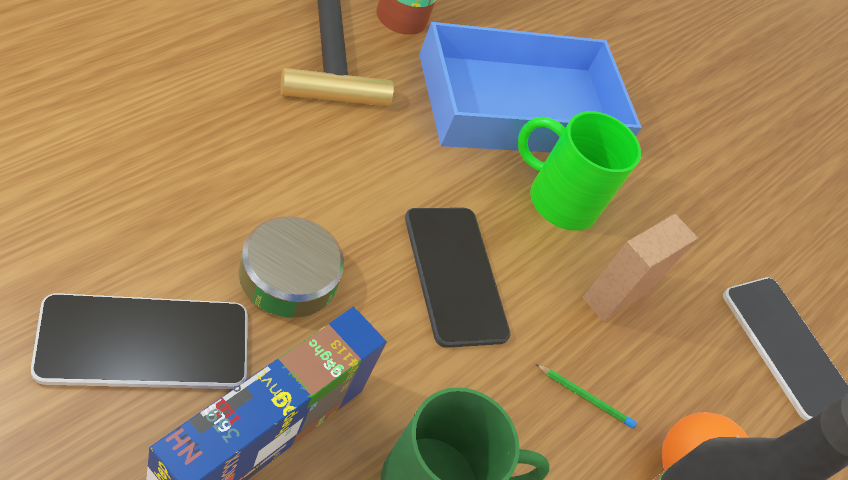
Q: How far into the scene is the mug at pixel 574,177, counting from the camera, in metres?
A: 0.827 metres
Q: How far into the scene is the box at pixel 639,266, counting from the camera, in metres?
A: 0.762 metres
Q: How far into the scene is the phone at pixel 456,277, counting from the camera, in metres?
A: 0.796 metres
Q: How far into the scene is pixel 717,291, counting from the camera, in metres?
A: 0.889 metres
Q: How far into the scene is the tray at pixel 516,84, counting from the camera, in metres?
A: 0.982 metres
